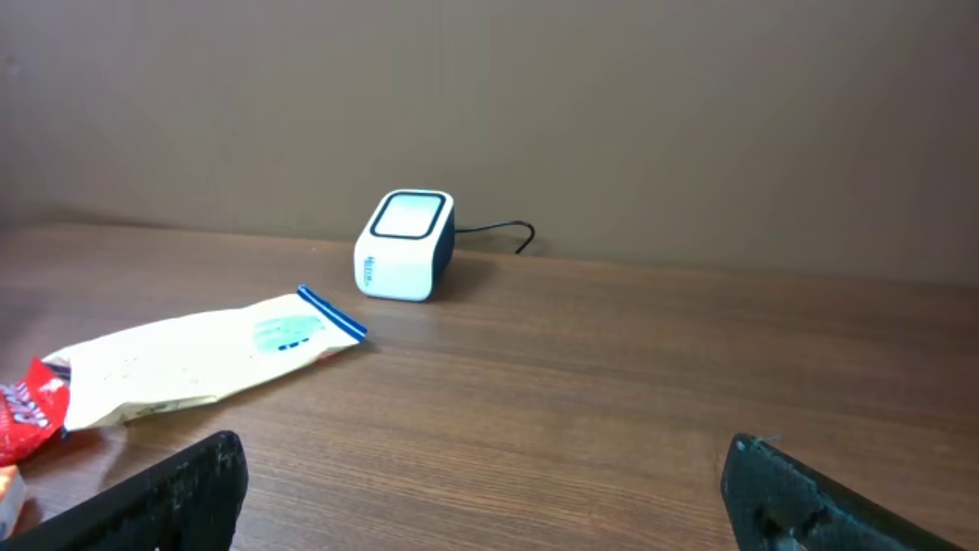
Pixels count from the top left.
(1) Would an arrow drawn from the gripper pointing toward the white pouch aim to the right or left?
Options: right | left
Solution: left
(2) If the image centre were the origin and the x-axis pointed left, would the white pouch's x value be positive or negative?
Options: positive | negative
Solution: positive
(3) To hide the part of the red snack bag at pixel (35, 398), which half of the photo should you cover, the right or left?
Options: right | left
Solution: left
